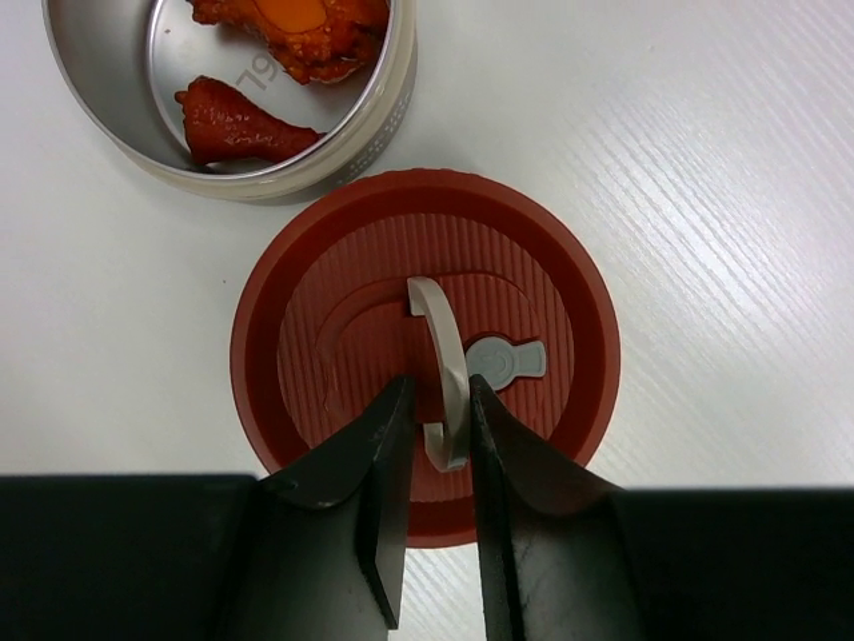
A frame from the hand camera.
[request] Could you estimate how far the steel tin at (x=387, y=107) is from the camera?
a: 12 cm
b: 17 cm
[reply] b
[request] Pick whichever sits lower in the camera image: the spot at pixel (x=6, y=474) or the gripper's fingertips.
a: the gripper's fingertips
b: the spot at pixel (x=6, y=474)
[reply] b
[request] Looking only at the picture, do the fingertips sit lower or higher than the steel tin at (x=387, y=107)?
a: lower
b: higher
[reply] a
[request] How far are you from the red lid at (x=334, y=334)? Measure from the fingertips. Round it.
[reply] 4 cm
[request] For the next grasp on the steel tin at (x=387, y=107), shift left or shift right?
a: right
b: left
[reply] b
